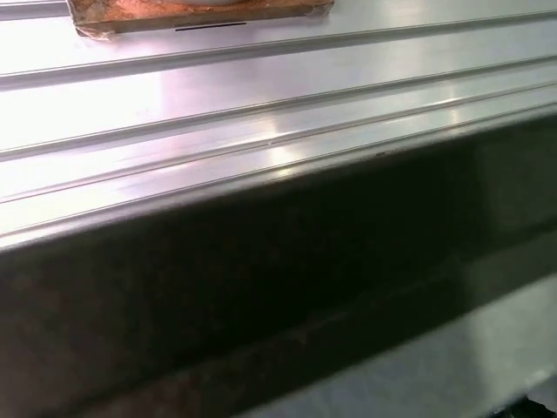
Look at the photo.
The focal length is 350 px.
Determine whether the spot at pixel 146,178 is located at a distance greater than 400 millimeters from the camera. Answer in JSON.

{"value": false}

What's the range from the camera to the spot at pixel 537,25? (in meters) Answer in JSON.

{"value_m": 0.286}

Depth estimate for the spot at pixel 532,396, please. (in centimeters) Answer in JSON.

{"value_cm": 21.4}

